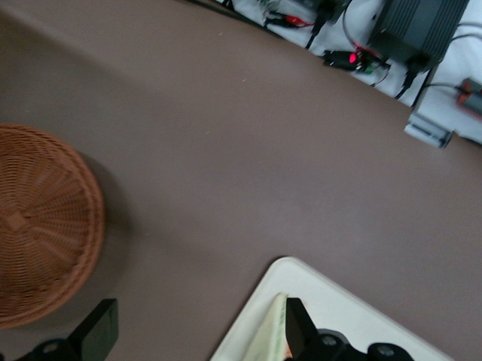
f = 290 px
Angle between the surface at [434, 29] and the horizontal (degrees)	0°
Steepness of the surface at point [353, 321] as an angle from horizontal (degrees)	0°
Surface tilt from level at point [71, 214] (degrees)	2°
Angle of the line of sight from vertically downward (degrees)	6°
